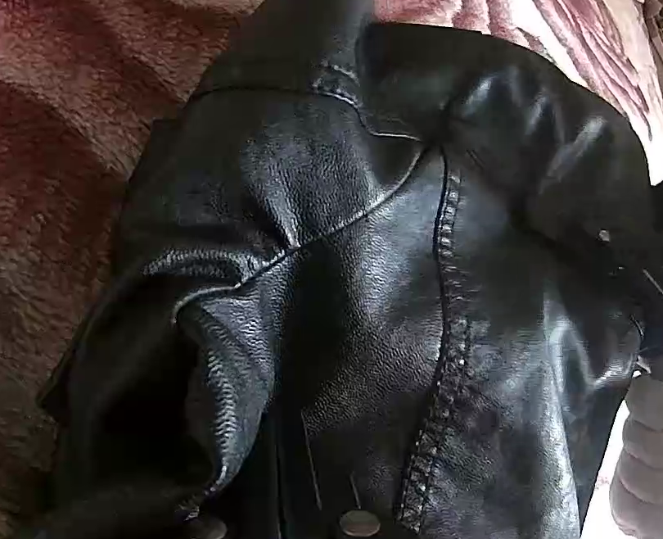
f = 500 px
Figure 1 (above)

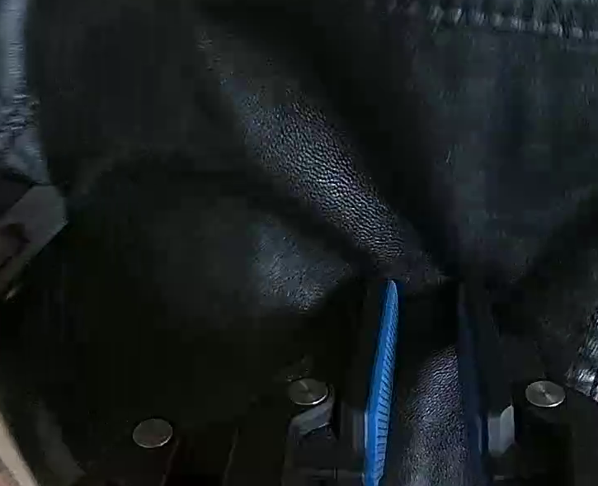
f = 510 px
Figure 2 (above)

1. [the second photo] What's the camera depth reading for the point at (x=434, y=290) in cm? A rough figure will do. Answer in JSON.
{"value_cm": 11}
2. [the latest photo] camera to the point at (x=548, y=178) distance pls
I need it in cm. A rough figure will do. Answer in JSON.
{"value_cm": 9}
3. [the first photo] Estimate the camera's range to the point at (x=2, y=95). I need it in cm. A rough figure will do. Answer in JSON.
{"value_cm": 11}
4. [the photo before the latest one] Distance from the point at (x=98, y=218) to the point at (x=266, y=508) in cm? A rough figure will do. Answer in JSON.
{"value_cm": 9}
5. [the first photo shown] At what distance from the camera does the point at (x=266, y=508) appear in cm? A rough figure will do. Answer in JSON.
{"value_cm": 8}
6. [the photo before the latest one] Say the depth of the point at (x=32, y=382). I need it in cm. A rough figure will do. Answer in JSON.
{"value_cm": 11}
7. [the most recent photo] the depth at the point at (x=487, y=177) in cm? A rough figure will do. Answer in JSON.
{"value_cm": 10}
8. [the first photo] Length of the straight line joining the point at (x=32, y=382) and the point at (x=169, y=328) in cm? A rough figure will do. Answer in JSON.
{"value_cm": 6}
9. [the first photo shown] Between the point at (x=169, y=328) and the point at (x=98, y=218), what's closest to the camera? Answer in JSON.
{"value": "point at (x=169, y=328)"}
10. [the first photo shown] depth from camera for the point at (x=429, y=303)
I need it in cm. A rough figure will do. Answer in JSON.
{"value_cm": 13}
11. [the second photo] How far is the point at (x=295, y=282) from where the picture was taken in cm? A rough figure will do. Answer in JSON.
{"value_cm": 12}
